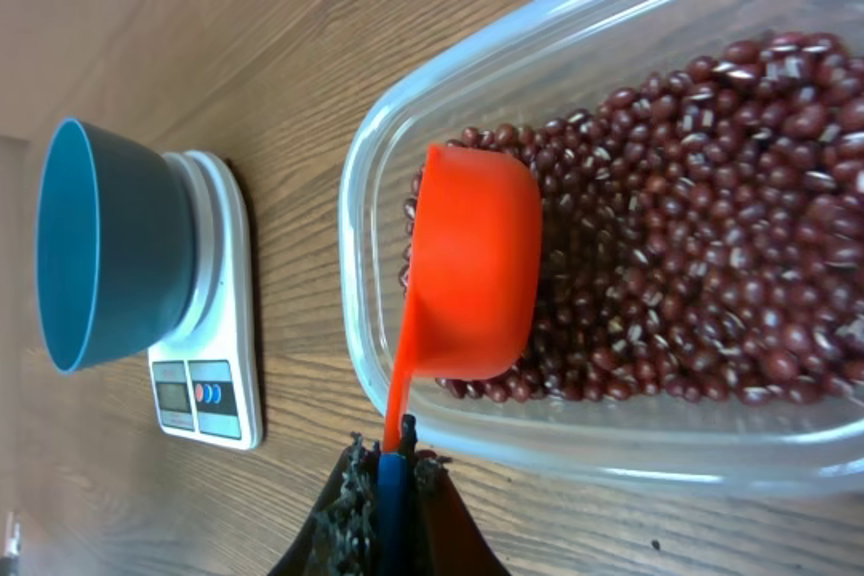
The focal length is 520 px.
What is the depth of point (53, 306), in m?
0.39
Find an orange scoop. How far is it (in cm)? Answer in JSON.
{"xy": [471, 290], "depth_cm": 11.8}
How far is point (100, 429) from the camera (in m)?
0.61
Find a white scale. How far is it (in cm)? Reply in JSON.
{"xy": [202, 359], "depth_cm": 37.6}
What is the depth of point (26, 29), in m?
0.61
